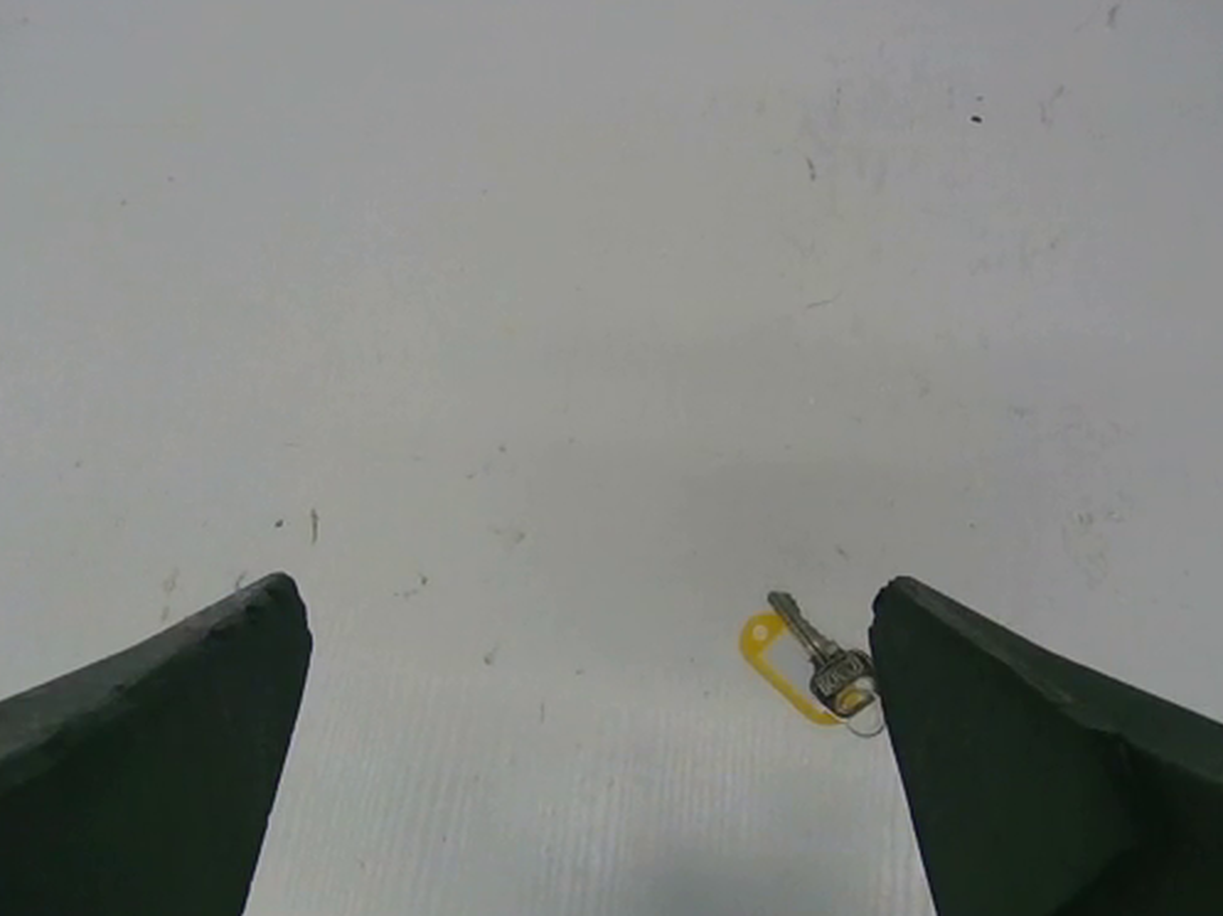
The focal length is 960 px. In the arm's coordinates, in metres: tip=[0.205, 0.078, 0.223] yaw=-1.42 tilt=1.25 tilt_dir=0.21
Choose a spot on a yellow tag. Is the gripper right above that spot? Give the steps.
Yellow tag: at (761, 626)
Where the gripper would land: (699, 742)
Gap right in the image ≈ 0.024 m
Gap up in the image ≈ 0.041 m
Image right, in the arm's axes = (cos(yaw), sin(yaw)) = (cos(-1.42), sin(-1.42)) = (0.150, -0.989)
Image up, in the arm's axes = (-sin(yaw), cos(yaw)) = (0.989, 0.150)
Move = gap right × image right + gap up × image up = 0.024 × (0.150, -0.989) + 0.041 × (0.989, 0.150) = (0.044, -0.018) m
New position = tip + move = (0.205, 0.078) + (0.044, -0.018) = (0.249, 0.060) m
Length of the move = √(0.044² + (-0.018)²) = 0.048 m
Lined up (within 0.02 m)? 0.048 ≥ 0.02, so no
